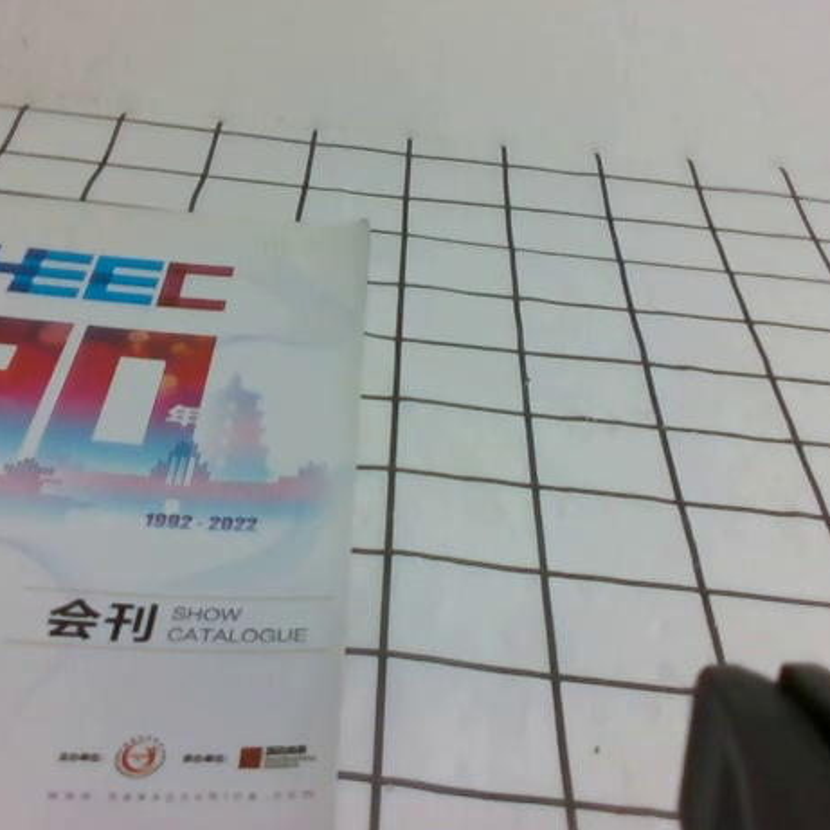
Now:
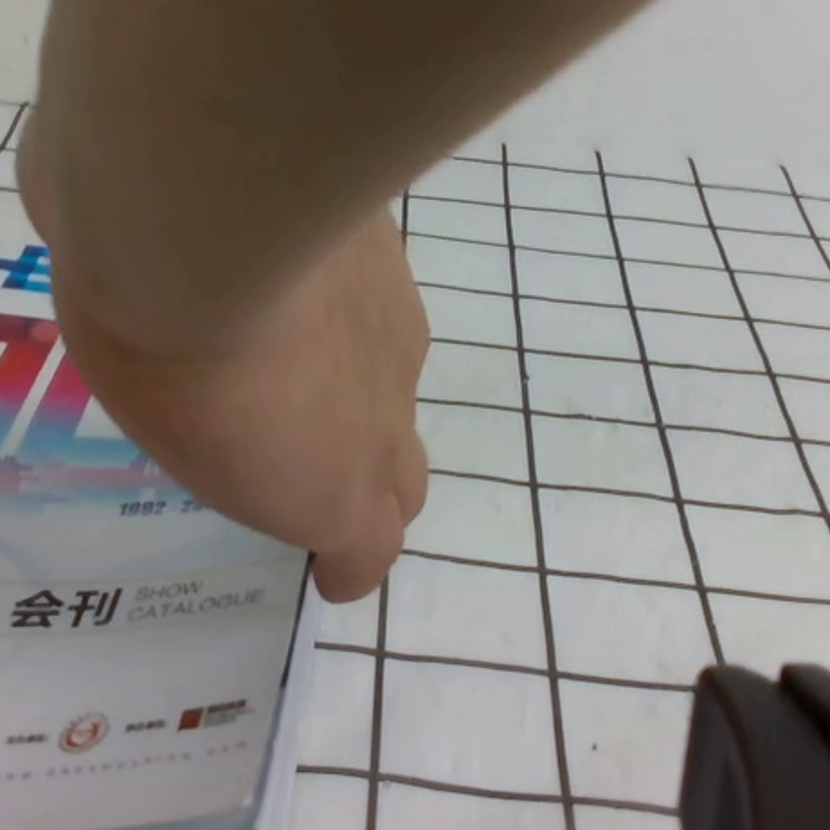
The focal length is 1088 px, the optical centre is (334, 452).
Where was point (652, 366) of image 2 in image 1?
[653, 368]
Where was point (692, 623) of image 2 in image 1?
[694, 625]
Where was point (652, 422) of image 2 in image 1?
[653, 424]
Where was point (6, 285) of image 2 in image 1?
[11, 288]
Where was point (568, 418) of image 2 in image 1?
[569, 420]
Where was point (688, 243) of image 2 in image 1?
[689, 245]
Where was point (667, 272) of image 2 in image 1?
[667, 274]
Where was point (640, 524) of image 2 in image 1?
[641, 526]
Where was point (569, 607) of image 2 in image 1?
[571, 609]
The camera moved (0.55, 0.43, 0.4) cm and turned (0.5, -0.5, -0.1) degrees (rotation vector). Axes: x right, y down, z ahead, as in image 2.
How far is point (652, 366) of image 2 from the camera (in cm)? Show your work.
In image 1: (653, 368)
Lens distortion: small
Without the rotation = (653, 368) rotated by (-0.5, 0.5, 0.1) degrees = (663, 378)
Disparity in y = 378 - 366 = 12 px
Pixels from centre = 378 - 452 = -74 px
Depth = (focal length * move down - pixels from centre * move ahead) / disparity = (1088 * 0.43 - (-74) * 0.4) / 12 = (467.84 - (-29.6)) / 12 = 497.44 / 12 = 41.5 cm
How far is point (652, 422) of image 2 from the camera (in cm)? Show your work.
In image 1: (653, 424)
Lens distortion: small
Without the rotation = (653, 424) rotated by (-0.5, 0.5, 0.1) degrees = (663, 434)
Disparity in y = 434 - 422 = 12 px
Pixels from centre = 434 - 452 = -18 px
Depth = (focal length * move down - pixels from centre * move ahead) / disparity = (1088 * 0.43 - (-18) * 0.4) / 12 = (467.84 - (-7.2)) / 12 = 475.04 / 12 = 39.6 cm
